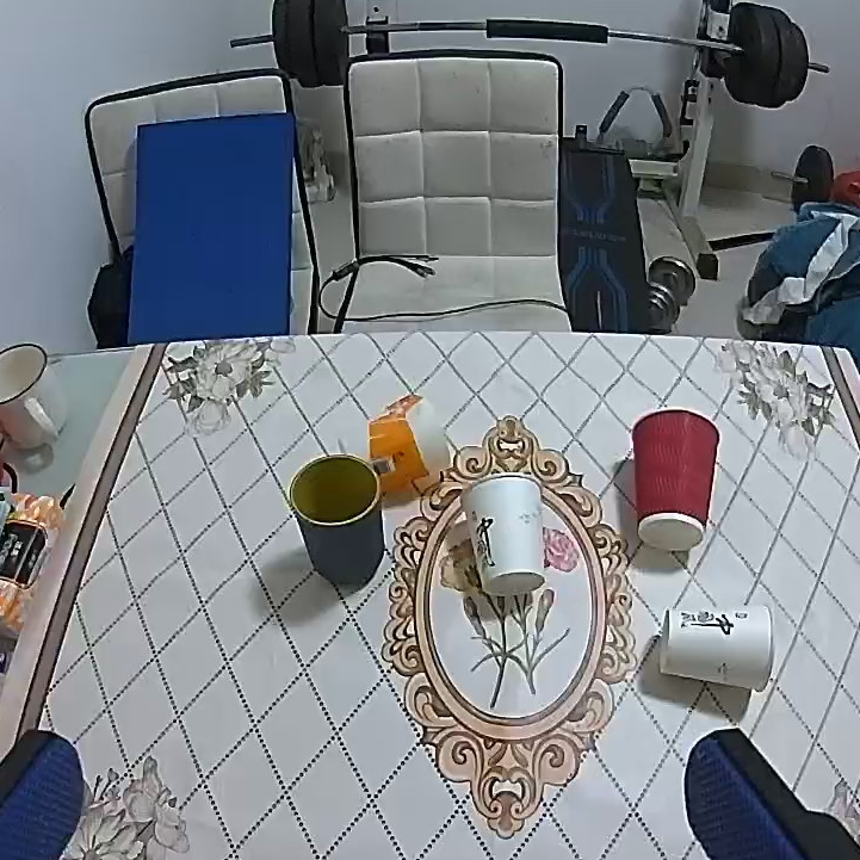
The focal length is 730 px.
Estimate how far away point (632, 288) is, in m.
1.747
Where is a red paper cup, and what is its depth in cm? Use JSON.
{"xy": [672, 478], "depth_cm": 61.6}
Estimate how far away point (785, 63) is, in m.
1.492
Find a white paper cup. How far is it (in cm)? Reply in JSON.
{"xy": [506, 533], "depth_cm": 60.3}
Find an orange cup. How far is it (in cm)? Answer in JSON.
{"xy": [407, 445], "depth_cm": 65.5}
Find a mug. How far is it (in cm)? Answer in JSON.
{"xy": [14, 390], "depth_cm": 74.8}
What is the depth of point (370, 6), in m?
1.702
